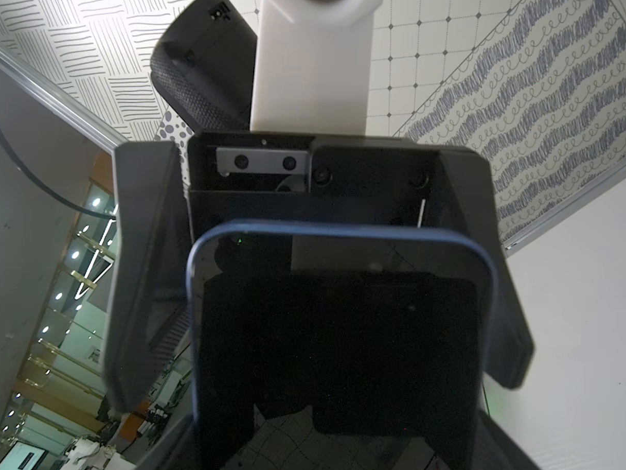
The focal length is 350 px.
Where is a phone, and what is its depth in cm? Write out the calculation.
Pixel: (342, 317)
Edge pixels: (193, 384), (480, 389)
Span in pixels = sqrt((480 - 193)^2 + (389 - 384)^2) = 287 px
Actual span: about 6.9 cm
Depth = focal length * actual span / span in pixels = 350 * 6.9 / 287 = 8.4 cm
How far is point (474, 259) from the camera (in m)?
0.077
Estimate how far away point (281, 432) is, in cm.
8.5
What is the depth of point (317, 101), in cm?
13.9
